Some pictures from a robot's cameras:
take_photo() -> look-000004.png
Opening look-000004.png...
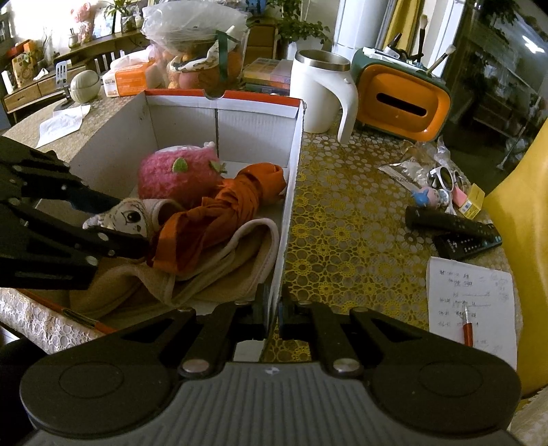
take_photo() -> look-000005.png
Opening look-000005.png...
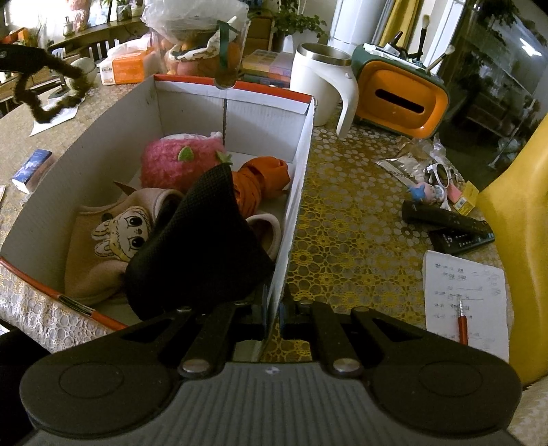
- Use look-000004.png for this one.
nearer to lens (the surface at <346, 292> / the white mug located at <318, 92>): surface at <346, 292>
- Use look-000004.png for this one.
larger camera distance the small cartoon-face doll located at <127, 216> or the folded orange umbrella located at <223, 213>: folded orange umbrella
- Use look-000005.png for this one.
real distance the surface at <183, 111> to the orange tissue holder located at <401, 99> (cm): 36
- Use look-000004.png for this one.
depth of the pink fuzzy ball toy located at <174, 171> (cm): 21
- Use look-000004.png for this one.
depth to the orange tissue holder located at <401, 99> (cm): 36
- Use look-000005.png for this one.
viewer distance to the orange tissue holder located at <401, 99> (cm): 37
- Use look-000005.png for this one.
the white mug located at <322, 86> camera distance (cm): 34
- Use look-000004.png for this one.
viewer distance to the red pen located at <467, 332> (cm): 21
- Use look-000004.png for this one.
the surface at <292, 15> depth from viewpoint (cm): 125
